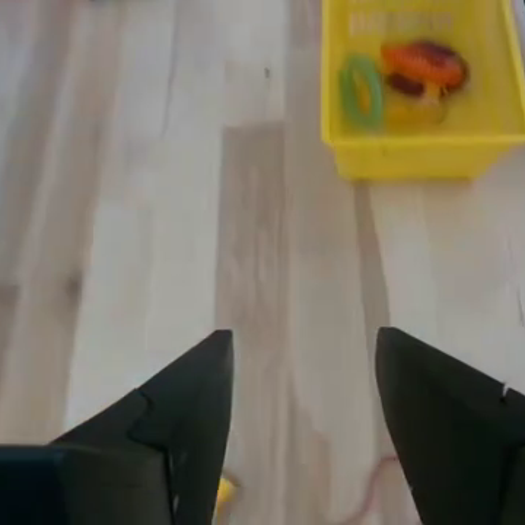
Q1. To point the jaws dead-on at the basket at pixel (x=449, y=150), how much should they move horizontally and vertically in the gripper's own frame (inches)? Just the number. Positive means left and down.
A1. [-3.5, -1.1]

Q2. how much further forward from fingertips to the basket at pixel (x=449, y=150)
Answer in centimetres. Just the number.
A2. 17.0

